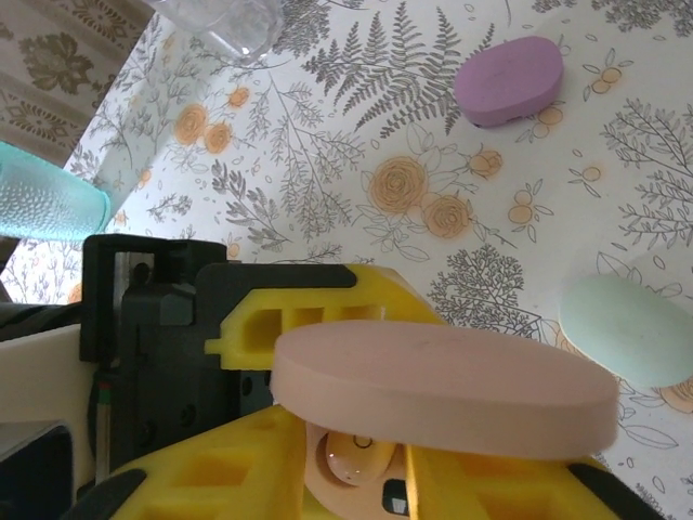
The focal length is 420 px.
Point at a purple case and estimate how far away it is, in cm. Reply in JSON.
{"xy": [509, 79], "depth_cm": 23.6}
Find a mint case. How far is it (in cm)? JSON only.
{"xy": [631, 330], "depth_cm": 18.8}
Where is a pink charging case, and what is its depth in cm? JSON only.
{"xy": [444, 391], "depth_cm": 5.8}
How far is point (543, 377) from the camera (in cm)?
6.5
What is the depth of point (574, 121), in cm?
24.1
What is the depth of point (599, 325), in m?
0.195
